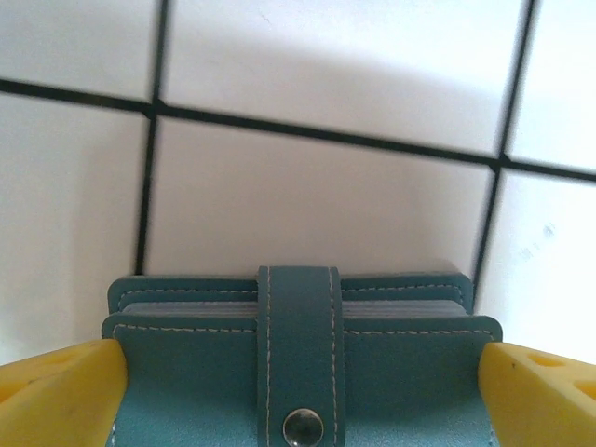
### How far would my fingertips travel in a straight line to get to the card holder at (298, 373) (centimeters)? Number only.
1.4

